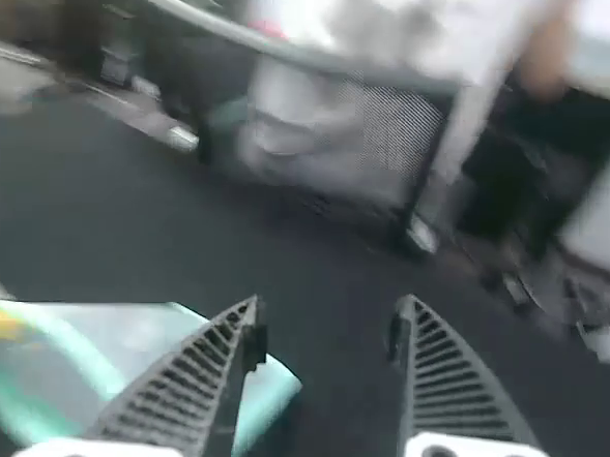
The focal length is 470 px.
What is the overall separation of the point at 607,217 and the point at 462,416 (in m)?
1.84

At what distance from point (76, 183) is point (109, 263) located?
0.424ft

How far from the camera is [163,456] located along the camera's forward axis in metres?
0.07

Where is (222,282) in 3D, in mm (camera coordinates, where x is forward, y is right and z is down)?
(436, -77, 50)

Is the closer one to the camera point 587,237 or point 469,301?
point 469,301

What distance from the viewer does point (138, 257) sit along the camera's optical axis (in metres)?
0.45

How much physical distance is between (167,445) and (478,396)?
0.189 ft

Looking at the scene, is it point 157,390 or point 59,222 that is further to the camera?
point 59,222

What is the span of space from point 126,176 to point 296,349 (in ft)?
0.94

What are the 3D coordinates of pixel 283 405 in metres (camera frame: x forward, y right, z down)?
(0.354, -0.016, 0.133)

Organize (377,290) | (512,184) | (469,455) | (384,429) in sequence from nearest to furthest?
(469,455), (384,429), (377,290), (512,184)

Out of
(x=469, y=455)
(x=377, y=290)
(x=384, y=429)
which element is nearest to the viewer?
(x=469, y=455)

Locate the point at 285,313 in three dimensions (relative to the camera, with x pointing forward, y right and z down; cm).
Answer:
(41.8, -1.7, 7.6)

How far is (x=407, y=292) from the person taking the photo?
1.482 ft

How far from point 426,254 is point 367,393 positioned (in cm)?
17.6

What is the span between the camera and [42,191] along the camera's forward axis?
499 mm

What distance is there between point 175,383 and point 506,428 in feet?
0.21

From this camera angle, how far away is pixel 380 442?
0.34 metres

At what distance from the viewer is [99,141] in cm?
57.4

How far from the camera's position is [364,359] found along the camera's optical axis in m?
0.39

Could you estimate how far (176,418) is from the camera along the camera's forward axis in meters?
0.09

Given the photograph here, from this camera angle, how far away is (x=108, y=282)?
42.2 centimetres
